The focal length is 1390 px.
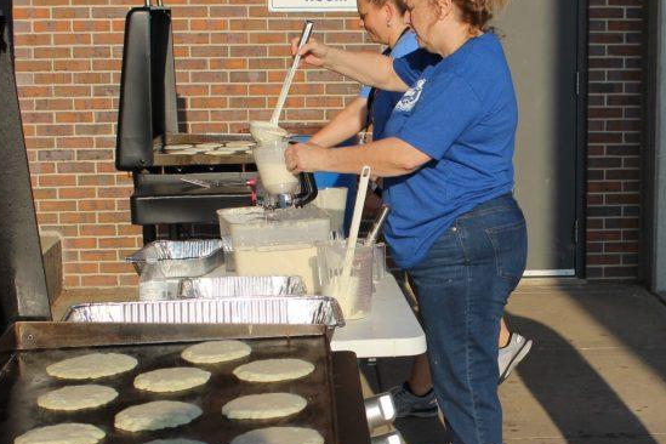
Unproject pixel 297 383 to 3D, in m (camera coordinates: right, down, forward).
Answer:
(-0.07, 0.32, 2.74)

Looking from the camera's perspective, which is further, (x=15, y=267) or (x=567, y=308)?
(x=567, y=308)

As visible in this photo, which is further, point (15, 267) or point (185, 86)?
point (185, 86)

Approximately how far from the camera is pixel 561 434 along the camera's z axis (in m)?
5.91

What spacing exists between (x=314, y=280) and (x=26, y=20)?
17.3 feet

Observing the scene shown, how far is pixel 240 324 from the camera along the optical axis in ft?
9.99

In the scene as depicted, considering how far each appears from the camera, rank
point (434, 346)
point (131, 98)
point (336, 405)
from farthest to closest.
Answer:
point (131, 98) > point (434, 346) > point (336, 405)

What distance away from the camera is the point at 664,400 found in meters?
6.38

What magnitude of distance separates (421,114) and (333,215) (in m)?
1.18

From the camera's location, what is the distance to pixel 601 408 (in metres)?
6.29

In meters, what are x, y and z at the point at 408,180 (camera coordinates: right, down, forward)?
(0.23, -0.13, 4.17)

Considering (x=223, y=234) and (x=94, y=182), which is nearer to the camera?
(x=223, y=234)

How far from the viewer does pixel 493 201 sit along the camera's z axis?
13.7 ft

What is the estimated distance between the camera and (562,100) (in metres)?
8.92

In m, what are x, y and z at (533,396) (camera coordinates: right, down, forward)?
(0.95, 0.82, 6.51)

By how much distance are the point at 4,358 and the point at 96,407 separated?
359 millimetres

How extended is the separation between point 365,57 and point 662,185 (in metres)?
3.89

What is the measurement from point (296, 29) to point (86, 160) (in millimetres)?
1547

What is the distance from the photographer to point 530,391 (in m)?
6.60

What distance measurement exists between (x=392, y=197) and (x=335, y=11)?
15.8ft

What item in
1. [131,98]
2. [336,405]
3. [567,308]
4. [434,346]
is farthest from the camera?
[567,308]

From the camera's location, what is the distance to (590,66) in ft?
29.1

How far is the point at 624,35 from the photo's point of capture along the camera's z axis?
8.87m
